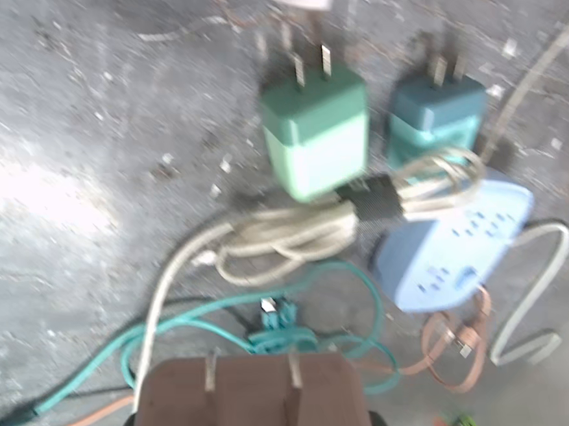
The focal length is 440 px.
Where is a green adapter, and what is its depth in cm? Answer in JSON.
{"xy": [316, 113], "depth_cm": 17.5}
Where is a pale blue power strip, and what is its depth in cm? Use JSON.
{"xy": [436, 259], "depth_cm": 27.3}
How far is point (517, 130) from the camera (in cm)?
29.9
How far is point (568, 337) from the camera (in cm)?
63.1
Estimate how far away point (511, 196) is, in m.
0.275
